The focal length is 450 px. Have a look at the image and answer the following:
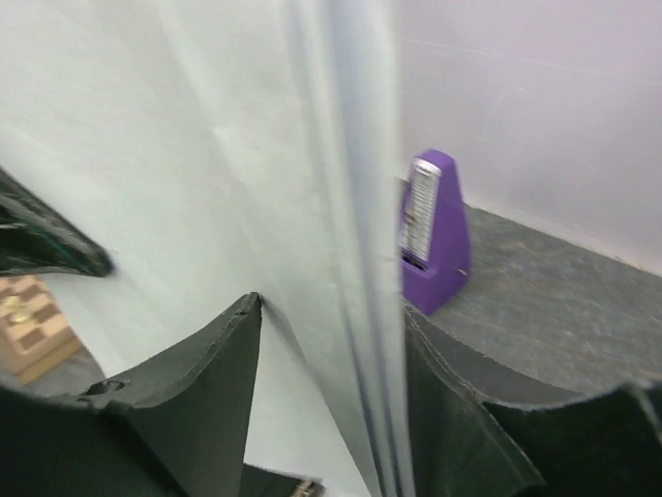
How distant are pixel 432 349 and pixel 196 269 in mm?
104

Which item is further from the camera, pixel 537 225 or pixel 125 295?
pixel 537 225

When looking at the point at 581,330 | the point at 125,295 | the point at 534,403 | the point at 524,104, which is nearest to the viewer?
the point at 534,403

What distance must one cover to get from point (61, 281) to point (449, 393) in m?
0.206

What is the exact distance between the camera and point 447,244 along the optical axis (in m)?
0.555

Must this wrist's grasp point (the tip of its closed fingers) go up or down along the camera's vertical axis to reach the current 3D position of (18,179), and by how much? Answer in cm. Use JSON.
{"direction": "up", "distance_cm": 4.5}

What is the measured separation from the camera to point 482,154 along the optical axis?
2.290ft

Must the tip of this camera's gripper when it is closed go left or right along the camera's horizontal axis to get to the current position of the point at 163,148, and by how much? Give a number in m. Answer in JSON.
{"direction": "left", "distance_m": 0.050}

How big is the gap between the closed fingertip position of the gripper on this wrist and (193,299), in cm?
5.9

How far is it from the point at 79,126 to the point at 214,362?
0.108 metres

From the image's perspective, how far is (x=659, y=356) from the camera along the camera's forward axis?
1.685 feet

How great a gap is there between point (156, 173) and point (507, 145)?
2.026 ft

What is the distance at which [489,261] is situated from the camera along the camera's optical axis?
0.646 m

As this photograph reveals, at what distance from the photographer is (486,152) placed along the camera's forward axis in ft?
2.268

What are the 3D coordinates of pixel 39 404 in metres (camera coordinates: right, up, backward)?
(-0.027, -0.014, -0.040)

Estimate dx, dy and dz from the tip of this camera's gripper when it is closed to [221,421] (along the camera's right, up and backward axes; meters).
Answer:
(-0.019, -0.018, 0.057)

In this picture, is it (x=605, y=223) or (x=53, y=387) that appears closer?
(x=53, y=387)

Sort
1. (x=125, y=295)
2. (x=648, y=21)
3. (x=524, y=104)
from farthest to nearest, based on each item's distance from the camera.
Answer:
(x=524, y=104), (x=648, y=21), (x=125, y=295)

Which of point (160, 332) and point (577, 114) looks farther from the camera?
point (577, 114)

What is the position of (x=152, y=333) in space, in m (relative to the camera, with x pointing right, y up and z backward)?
(-0.083, -0.040, -0.206)

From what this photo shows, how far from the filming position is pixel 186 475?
0.233 ft

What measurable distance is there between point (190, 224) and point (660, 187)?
24.25 inches

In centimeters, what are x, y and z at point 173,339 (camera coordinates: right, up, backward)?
(-7.2, -4.1, -20.1)

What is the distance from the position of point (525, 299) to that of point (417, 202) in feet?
0.689

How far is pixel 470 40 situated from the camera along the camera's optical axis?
613 mm

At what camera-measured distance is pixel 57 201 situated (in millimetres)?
172

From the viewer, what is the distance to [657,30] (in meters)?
0.477
